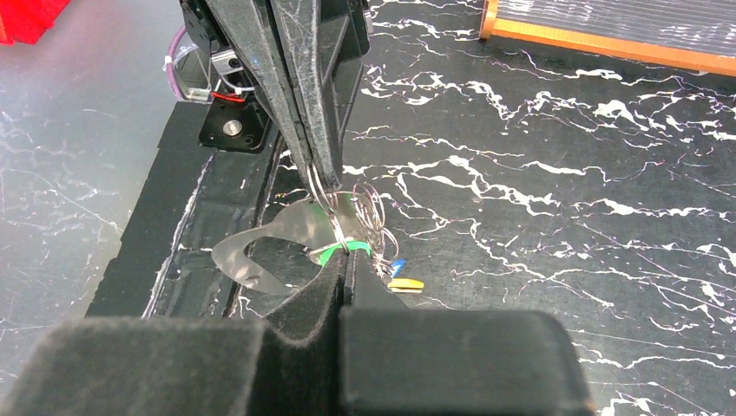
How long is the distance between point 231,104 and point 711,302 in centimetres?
50.4

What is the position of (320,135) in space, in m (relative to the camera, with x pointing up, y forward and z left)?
(0.027, 0.131, 0.017)

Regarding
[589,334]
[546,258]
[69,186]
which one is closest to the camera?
[589,334]

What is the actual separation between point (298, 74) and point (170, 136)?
337mm

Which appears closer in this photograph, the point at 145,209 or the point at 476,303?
the point at 476,303

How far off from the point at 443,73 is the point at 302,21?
0.349m

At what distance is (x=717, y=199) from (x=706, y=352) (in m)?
0.156

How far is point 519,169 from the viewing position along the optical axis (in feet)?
1.264

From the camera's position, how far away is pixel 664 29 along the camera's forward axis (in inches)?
18.18

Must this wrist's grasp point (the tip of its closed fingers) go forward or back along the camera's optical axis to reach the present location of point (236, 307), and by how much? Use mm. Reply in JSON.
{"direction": "forward", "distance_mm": 179}

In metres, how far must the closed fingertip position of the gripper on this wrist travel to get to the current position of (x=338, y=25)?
0.097

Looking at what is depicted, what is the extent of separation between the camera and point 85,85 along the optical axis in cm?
43.7

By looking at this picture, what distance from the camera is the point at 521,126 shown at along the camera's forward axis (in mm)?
408

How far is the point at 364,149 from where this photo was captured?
1.299ft

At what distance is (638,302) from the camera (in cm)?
32.8

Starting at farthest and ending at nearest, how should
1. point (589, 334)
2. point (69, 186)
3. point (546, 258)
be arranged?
1. point (69, 186)
2. point (546, 258)
3. point (589, 334)

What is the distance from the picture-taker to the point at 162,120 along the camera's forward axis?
41.4 cm

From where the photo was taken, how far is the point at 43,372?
3.0 cm

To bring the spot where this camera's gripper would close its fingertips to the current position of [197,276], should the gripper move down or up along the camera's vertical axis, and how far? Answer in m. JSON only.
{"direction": "down", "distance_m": 0.042}

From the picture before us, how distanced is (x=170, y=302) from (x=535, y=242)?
1.102 ft

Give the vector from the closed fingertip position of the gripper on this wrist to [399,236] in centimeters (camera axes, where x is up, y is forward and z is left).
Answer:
(-0.5, 20.5, -3.7)

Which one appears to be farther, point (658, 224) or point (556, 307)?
point (658, 224)

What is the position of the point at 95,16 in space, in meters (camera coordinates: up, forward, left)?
(0.255, 0.486, 0.356)

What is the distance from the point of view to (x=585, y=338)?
0.315 m

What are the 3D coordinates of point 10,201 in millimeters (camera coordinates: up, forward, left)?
(10, 373, 358)

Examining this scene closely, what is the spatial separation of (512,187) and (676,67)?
0.832 ft
